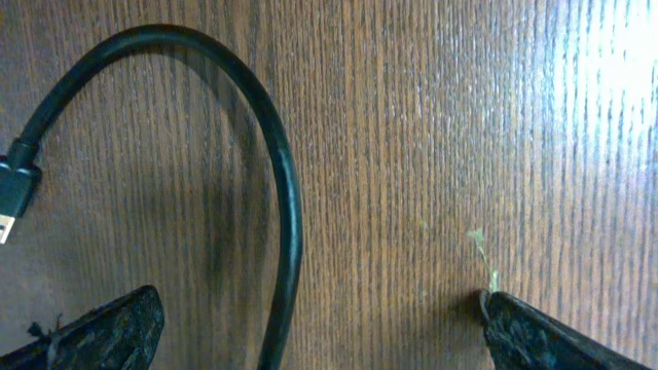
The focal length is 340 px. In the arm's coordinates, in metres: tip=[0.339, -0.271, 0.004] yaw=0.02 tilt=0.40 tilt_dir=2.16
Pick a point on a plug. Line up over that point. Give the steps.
Plug: pixel (19, 171)
Going straight down, the gripper lands at: (334, 287)
Offset right in the picture ≈ -0.121 m
Offset up in the picture ≈ 0.035 m
Picture right, in the arm's axes = (cos(yaw), sin(yaw)) = (cos(0.02), sin(0.02)) = (1.000, 0.020)
Picture up, in the arm's axes = (-sin(yaw), cos(yaw)) = (-0.020, 1.000)
Move = offset right * picture right + offset up * picture up = -0.121 * (1.000, 0.020) + 0.035 * (-0.020, 1.000) = (-0.122, 0.033) m
New position = tip + move = (0.339, -0.271) + (-0.122, 0.033) = (0.217, -0.238) m
Length of the move = sqrt((-0.122)^2 + 0.033^2) = 0.126 m
Lined up before moving (within 0.02 m)? 0.126 >= 0.02, so no
